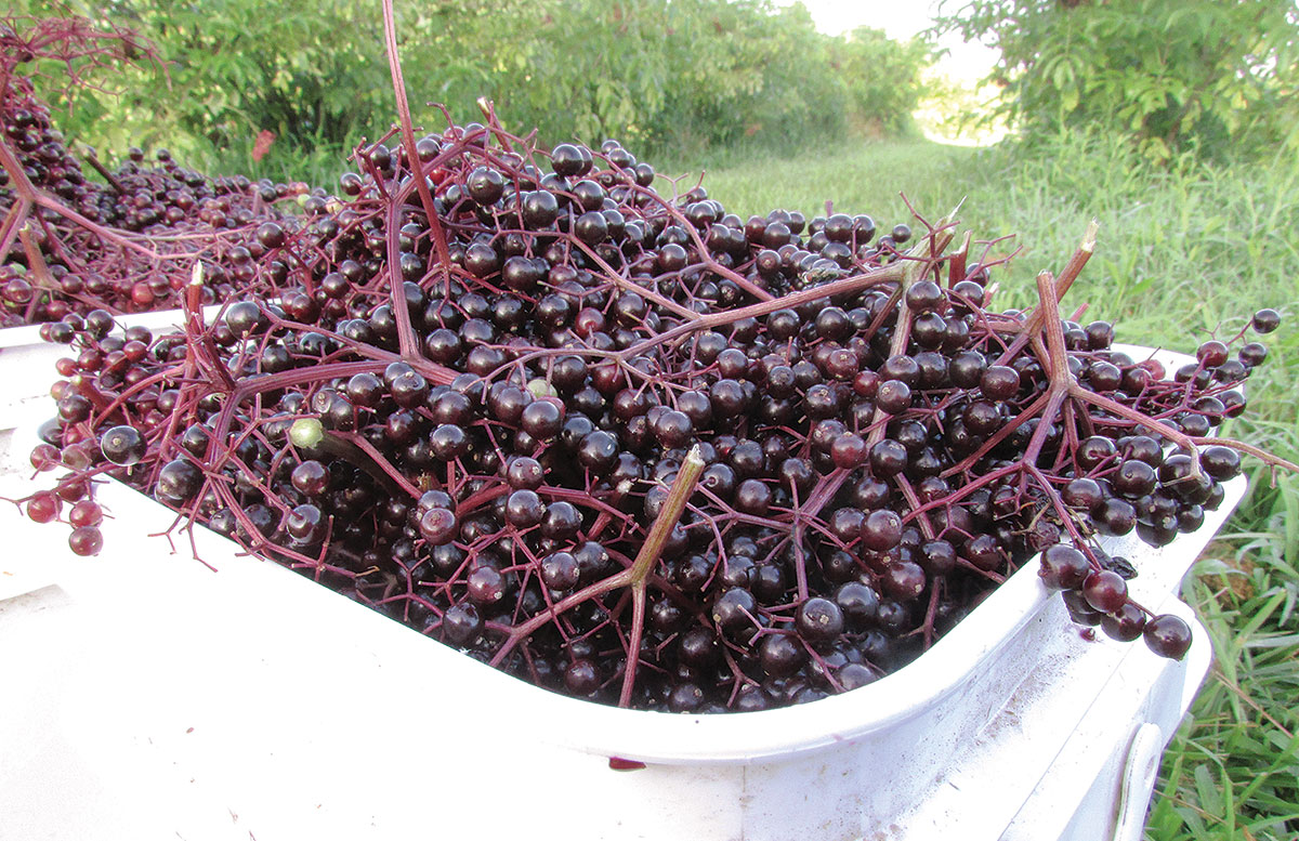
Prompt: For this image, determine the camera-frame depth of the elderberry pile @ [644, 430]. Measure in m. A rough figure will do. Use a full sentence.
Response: Measured from the camera, the elderberry pile @ [644, 430] is 0.16 m away.

